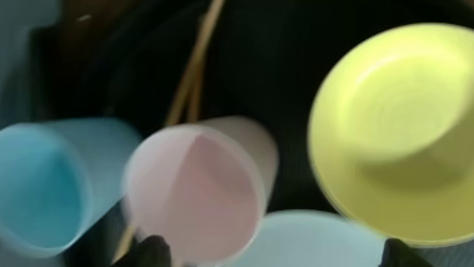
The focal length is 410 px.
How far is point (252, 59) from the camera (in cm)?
27.5
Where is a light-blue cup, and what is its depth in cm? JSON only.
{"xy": [51, 164], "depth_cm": 25.9}
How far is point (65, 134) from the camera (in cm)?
23.3
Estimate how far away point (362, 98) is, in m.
0.25
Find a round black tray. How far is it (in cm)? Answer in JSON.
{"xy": [313, 3], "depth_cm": 25.9}
